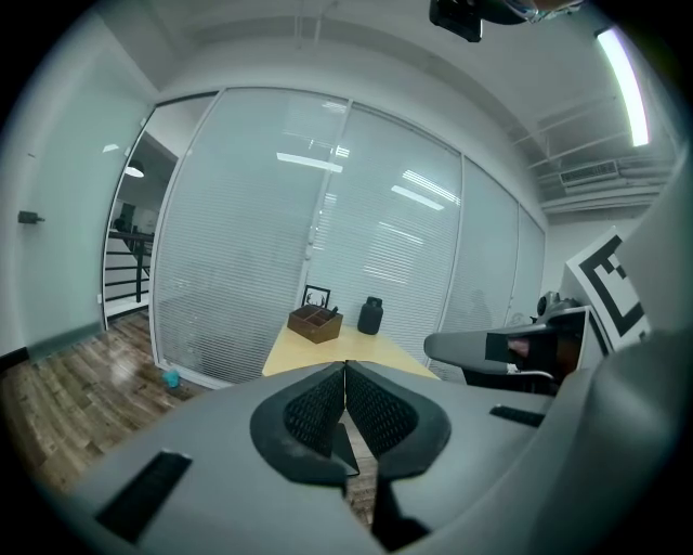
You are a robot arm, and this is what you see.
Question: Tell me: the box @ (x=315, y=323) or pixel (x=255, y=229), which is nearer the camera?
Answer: box @ (x=315, y=323)

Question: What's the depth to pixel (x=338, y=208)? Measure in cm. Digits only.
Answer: 100.8

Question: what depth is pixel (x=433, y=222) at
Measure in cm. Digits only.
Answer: 115.1

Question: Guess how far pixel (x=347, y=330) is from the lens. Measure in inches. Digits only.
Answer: 36.4

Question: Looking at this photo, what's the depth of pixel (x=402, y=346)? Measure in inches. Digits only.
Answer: 45.3

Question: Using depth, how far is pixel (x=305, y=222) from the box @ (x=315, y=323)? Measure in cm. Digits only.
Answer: 62.0

